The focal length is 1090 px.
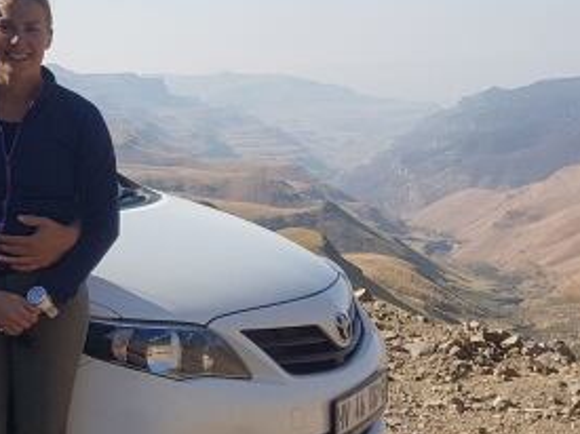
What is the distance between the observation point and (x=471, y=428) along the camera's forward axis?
6.17 meters

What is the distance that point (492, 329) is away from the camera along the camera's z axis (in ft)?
28.8

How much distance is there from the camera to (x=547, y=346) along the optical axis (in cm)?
911

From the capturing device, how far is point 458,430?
6123 millimetres

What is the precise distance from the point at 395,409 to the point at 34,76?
163 inches

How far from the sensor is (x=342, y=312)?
3883 millimetres

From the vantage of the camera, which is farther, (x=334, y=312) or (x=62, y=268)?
(x=334, y=312)

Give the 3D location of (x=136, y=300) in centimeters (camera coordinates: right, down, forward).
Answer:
(-47, 26, 339)

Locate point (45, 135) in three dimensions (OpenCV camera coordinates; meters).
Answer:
(-0.66, -0.22, 2.97)

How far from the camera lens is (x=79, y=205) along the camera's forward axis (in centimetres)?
302

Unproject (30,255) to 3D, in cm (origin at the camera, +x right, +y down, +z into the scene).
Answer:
(-68, 10, 291)

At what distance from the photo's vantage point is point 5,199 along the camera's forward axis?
295cm

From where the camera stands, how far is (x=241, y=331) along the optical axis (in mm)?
3458

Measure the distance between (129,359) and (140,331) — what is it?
0.09 meters

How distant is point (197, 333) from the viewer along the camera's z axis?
3382mm

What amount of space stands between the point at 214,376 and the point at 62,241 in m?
0.72

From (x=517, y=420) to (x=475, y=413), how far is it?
27 centimetres

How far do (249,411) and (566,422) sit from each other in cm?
365

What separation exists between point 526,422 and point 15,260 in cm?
424
